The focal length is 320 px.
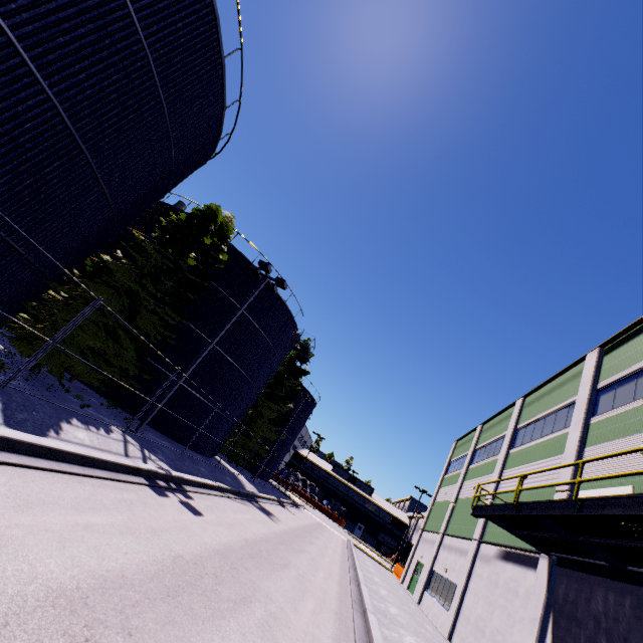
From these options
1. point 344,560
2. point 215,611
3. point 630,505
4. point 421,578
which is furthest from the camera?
point 421,578

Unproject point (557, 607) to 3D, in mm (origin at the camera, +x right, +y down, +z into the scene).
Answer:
(8027, 9738, 10953)

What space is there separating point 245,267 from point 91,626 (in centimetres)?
2105

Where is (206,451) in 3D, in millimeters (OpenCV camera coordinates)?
(-8358, 9453, 23359)

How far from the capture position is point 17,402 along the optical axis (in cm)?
812

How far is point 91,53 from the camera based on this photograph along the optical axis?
8.23m

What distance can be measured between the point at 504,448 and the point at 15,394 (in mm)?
25057

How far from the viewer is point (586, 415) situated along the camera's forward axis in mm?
14438

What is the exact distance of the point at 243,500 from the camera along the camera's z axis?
56.3ft

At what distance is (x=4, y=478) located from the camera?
4.80 m

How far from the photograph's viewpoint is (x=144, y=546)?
5648mm

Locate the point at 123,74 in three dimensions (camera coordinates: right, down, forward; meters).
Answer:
(-5.59, -6.95, 9.06)

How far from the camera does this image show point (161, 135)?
447 inches

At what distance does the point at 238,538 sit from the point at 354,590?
718 centimetres

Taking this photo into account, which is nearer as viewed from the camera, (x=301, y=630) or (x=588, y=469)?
(x=301, y=630)

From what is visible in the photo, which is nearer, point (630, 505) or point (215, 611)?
point (215, 611)

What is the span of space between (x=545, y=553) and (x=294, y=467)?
232 feet

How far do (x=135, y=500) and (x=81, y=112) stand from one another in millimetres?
10065

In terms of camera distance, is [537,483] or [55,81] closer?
[55,81]

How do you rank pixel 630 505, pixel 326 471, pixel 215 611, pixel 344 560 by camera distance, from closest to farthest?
pixel 215 611 < pixel 630 505 < pixel 344 560 < pixel 326 471

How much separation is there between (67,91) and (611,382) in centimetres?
2175

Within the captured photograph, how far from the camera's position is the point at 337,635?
7691 millimetres

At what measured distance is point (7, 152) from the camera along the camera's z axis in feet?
25.4
